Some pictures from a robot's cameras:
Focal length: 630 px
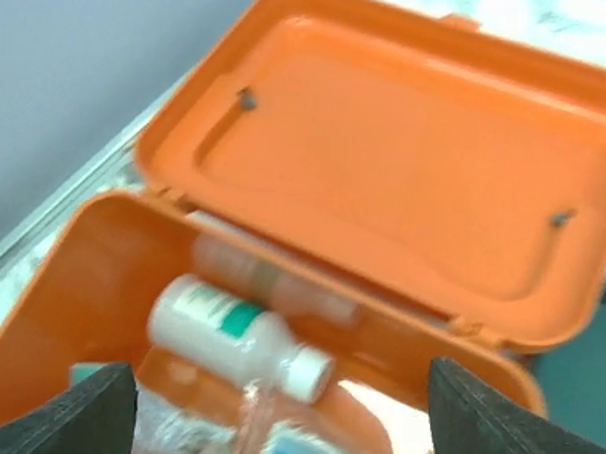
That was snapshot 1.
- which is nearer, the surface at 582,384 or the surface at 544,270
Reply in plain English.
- Closer: the surface at 544,270
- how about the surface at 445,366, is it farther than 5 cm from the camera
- yes
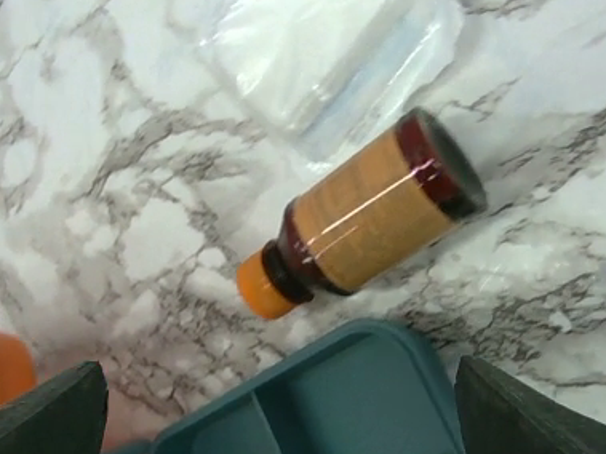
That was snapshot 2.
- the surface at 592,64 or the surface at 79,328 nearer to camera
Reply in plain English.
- The surface at 592,64 is in front.
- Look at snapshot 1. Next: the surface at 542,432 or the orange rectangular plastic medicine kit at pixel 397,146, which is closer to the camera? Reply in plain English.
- The surface at 542,432 is closer.
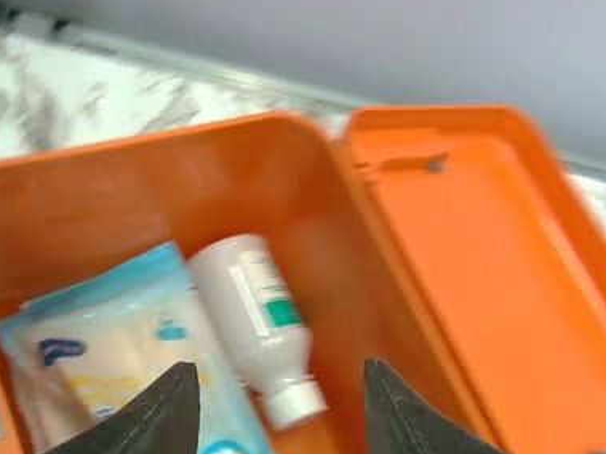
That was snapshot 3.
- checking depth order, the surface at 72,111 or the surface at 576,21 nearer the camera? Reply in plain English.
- The surface at 72,111 is nearer.
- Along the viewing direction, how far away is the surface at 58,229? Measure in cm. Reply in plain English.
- About 26.9 cm.
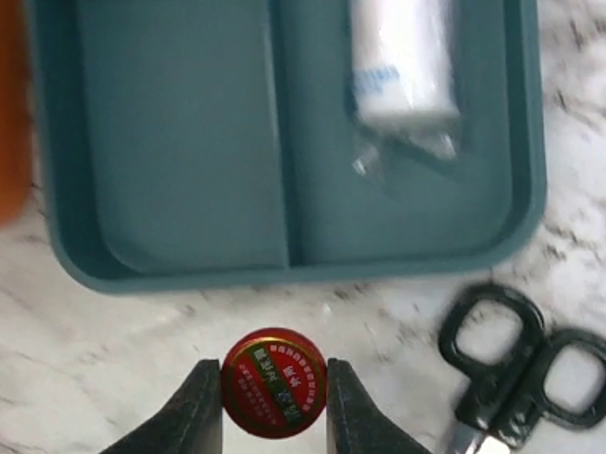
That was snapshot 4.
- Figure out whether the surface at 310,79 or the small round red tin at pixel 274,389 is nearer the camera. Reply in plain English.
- the small round red tin at pixel 274,389
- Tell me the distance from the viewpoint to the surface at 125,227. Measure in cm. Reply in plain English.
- Close to 23.0 cm.
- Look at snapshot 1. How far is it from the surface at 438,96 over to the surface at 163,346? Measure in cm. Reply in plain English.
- Around 20.3 cm.
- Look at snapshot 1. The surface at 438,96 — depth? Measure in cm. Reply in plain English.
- Somewhere near 34.0 cm.
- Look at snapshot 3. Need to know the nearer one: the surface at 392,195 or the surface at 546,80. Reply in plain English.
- The surface at 392,195 is nearer.
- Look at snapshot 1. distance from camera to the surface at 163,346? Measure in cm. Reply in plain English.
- I'd say 35.1 cm.
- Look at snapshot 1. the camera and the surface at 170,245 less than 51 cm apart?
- yes
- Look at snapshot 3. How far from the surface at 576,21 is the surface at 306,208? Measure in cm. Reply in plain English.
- That's roughly 28.6 cm.
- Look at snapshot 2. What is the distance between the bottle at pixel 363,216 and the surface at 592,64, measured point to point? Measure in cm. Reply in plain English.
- roughly 9.7 cm
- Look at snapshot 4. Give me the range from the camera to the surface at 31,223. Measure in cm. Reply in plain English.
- I'd estimate 23.8 cm.
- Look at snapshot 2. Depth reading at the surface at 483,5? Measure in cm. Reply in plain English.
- Maybe 24.7 cm.
